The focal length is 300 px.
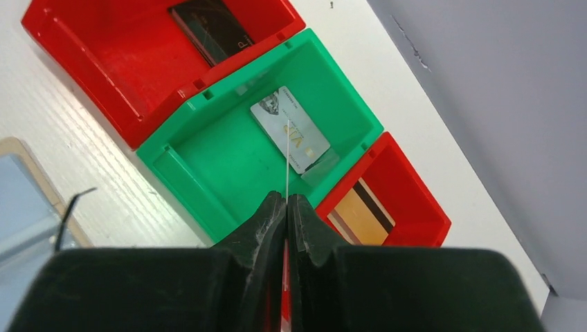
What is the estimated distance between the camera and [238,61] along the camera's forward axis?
0.23m

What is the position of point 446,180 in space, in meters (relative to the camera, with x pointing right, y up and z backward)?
(0.225, -0.023, -0.431)

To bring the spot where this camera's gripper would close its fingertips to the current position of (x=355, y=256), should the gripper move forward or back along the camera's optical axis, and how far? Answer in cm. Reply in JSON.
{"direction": "back", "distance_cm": 11.4}

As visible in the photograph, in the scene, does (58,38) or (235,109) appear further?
(235,109)

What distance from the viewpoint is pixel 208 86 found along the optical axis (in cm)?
21.5

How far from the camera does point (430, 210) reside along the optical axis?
0.30 m

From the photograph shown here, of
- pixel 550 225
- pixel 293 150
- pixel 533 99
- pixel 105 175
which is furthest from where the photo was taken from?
pixel 550 225

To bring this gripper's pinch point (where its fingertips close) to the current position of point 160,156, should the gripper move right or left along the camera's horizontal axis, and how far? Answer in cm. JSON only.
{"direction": "left", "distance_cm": 9.6}

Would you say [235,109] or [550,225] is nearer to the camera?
[235,109]

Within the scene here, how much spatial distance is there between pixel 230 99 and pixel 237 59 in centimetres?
3.3

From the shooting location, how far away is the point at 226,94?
22.3 cm

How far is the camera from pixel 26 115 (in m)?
0.23

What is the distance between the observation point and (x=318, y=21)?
0.38m

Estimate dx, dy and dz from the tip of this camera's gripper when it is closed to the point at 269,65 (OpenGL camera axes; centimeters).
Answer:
(-1.5, 9.9, -9.3)

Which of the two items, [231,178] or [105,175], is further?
[231,178]

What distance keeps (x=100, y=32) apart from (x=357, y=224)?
0.30 meters

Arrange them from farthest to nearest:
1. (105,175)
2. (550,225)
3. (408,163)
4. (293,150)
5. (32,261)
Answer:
(550,225) → (293,150) → (408,163) → (105,175) → (32,261)

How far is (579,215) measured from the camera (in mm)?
419

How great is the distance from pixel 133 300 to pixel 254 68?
22.5cm

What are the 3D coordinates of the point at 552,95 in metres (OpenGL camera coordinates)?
(0.325, 0.086, -0.367)

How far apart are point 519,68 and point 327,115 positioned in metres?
0.27

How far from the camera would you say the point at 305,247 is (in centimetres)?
8.0

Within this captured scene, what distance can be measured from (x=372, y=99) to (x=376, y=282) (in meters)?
0.39

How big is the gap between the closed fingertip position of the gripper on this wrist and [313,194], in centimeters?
9.1

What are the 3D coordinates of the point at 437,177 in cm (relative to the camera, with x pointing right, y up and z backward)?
(20.9, -1.8, -42.4)

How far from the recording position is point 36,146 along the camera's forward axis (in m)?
0.22

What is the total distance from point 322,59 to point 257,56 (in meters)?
0.06
